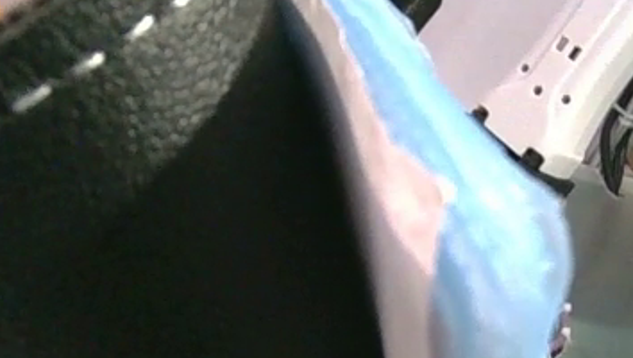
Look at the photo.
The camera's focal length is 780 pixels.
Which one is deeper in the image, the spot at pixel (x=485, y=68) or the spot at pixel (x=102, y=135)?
The spot at pixel (x=485, y=68).
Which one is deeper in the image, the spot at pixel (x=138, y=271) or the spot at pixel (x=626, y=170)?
The spot at pixel (x=626, y=170).
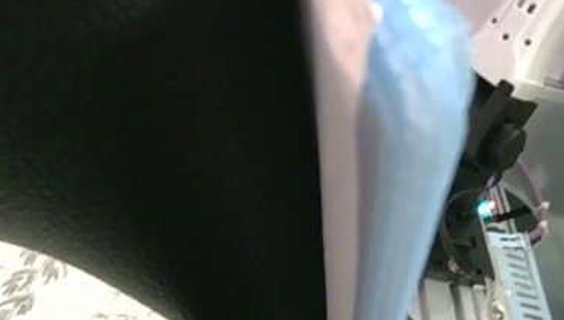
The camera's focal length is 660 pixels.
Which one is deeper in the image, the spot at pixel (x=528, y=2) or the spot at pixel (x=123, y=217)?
The spot at pixel (x=528, y=2).
